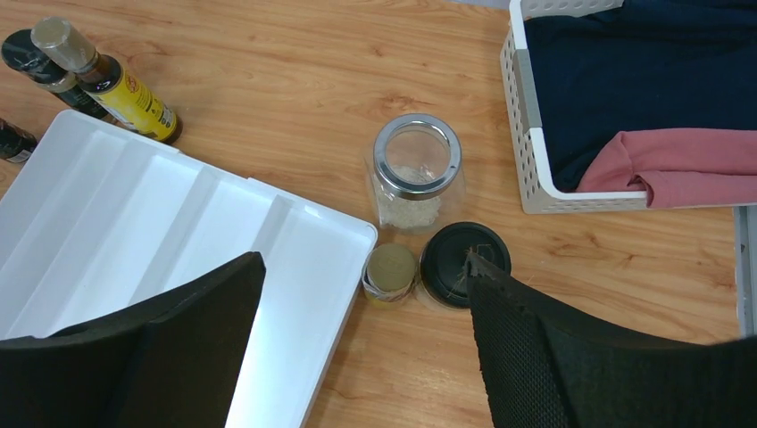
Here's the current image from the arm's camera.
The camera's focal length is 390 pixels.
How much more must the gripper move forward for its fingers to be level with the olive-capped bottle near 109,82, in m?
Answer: about 0.205 meters
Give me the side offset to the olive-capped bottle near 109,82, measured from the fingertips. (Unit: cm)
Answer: left by 21.6 centimeters
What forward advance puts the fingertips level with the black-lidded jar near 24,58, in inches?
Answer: about 8.8 inches
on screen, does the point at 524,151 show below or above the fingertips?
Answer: above
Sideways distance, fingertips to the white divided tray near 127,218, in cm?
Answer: left by 24.8 centimeters
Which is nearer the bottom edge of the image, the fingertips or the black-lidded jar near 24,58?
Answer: the fingertips
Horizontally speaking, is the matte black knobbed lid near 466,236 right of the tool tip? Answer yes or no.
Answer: yes
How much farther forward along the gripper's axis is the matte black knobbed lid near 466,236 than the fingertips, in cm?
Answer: about 8.4 centimeters
